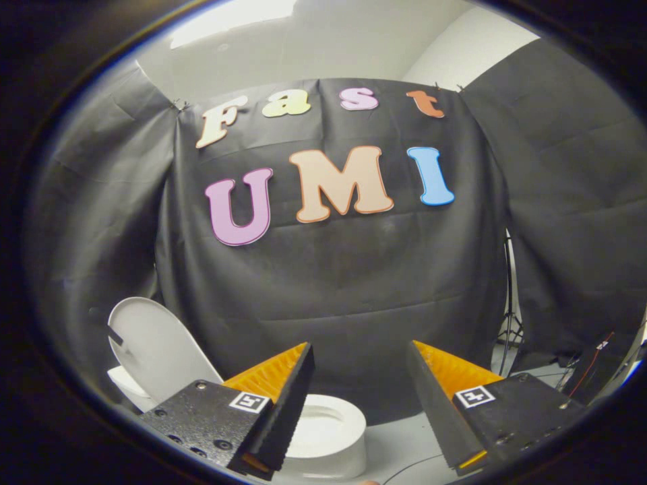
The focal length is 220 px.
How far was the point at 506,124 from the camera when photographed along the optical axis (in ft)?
2.15

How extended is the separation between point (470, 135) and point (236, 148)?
1128mm

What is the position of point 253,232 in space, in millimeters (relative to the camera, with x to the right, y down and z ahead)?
(-255, -40, 751)

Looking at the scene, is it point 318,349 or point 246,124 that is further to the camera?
point 246,124

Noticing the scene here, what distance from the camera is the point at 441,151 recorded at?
78.6 cm

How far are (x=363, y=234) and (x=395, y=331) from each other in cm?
40.2

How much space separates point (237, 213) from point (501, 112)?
145.6 cm

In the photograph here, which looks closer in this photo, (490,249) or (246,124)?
(490,249)

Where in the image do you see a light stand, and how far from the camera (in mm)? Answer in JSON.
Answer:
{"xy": [511, 323], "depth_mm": 742}

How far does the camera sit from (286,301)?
705mm

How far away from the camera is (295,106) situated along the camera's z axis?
86.1 cm

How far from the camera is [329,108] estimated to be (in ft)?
2.75

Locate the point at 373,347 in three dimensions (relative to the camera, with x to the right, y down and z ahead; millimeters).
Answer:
(157, 422, 659)

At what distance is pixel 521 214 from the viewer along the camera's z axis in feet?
2.18

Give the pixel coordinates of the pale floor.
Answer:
(397, 448)

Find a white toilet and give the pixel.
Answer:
(330, 438)

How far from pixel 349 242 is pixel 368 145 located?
1.533 ft

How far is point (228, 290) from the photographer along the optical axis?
0.73 m

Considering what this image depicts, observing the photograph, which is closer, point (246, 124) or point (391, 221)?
point (391, 221)

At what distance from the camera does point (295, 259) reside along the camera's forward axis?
2.381 ft
